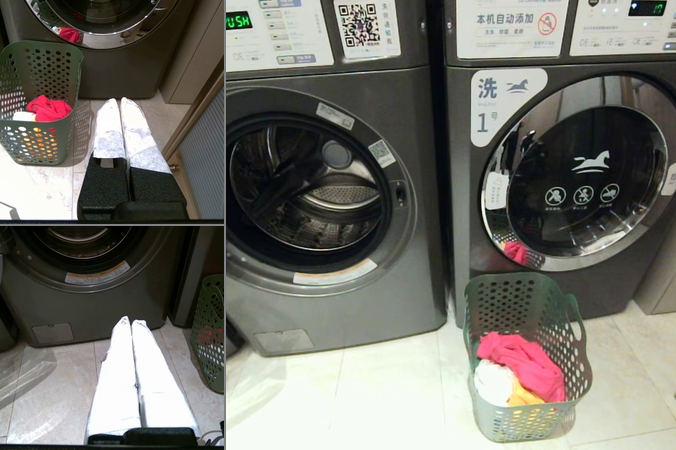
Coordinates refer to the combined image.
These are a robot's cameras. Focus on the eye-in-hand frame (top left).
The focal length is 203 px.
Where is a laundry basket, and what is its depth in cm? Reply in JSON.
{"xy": [33, 146], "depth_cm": 62.2}
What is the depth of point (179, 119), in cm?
99.6
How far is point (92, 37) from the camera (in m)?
0.738
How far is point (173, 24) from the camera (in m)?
0.754
